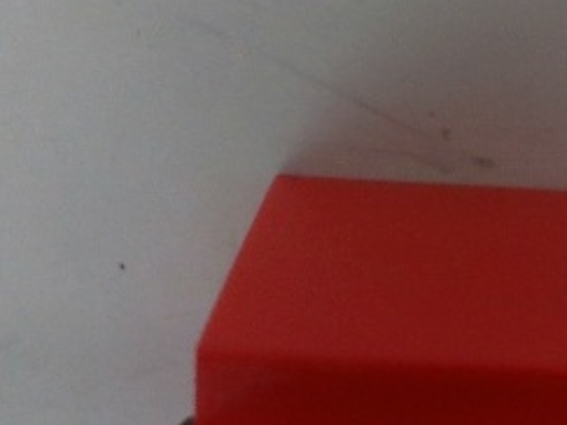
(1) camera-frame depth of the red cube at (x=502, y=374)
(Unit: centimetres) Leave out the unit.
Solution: 8.0
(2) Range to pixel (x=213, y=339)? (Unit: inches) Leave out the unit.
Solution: 3.3
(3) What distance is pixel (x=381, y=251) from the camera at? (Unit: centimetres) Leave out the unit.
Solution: 10.1
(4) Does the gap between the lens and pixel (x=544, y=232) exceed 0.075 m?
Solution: Yep.
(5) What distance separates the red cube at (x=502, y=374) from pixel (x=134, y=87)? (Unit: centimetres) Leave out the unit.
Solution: 6.2
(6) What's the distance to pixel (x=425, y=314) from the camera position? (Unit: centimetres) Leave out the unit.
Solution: 8.8
